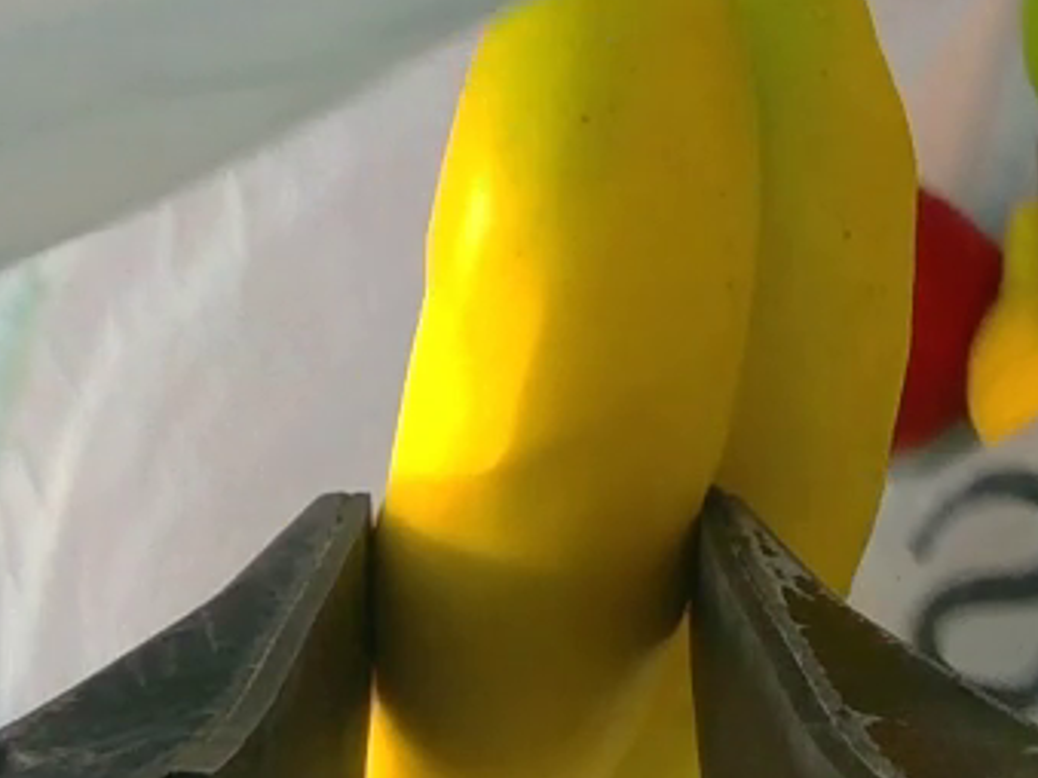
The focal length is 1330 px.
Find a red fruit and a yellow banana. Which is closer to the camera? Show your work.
Red fruit: pixel (950, 249), depth ≈ 31.5 cm
Yellow banana: pixel (592, 249), depth ≈ 11.4 cm
Compare the depths: 11.4 < 31.5
Closer: yellow banana
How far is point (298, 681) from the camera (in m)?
0.092
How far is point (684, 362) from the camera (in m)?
0.119
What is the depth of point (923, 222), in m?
0.318
